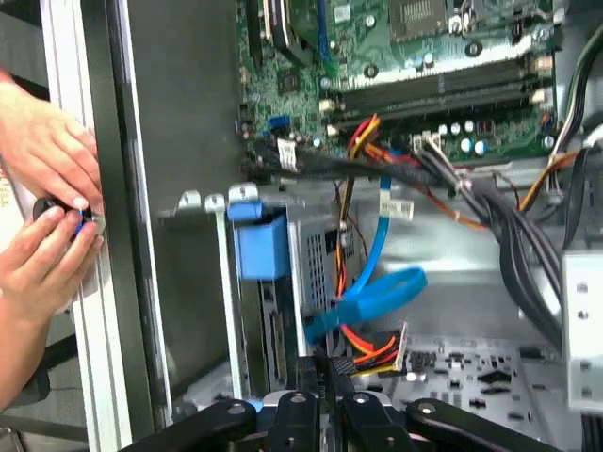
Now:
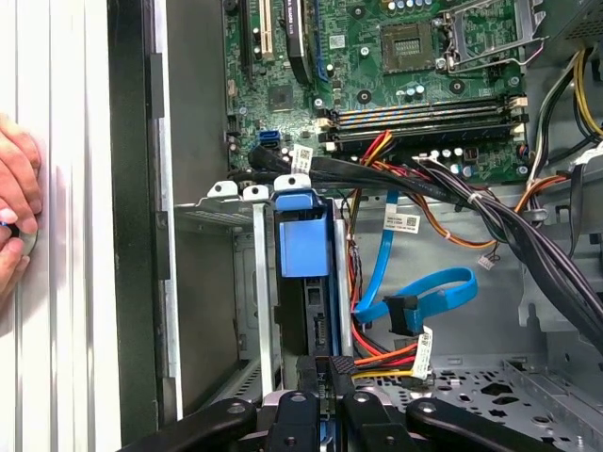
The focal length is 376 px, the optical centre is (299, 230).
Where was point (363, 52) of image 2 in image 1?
[368, 22]
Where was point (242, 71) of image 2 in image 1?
[252, 57]
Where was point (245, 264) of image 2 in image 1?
hidden
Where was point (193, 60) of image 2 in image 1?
[190, 63]
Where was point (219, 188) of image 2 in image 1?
[186, 199]
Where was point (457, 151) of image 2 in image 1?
[468, 125]
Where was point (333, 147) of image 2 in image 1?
[334, 131]
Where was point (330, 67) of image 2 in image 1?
[332, 44]
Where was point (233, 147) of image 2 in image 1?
[246, 135]
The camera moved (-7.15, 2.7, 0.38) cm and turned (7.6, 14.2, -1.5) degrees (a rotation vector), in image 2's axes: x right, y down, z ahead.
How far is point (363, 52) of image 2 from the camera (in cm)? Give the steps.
In image 1: (368, 22)
Lens distortion: small
Without the rotation = (368, 22) rotated by (-7.6, -14.2, 1.5) degrees = (277, 86)
Disparity in x = 277 − 363 = -86 px
Pixels from centre = 277 − 299 = -22 px
Depth = (focal length × move right − pixels from centre × move ahead) / disparity = (376 × (-7.15) − (-22) × 0.38) / (-86) = (-2688.4 − (-8.36)) / (-86) = -2680.04 / (-86) = 31.2 cm
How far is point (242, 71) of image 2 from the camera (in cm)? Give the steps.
In image 1: (252, 57)
Lens distortion: small
Without the rotation = (252, 57) rotated by (-7.6, -14.2, 1.5) degrees = (161, 104)
Disparity in x = 161 − 242 = -81 px
Pixels from centre = 161 − 299 = -138 px
Depth = (focal length × move right − pixels from centre × move ahead) / disparity = (376 × (-7.15) − (-138) × 0.38) / (-81) = (-2688.4 − (-52.44)) / (-81) = -2635.96 / (-81) = 32.5 cm
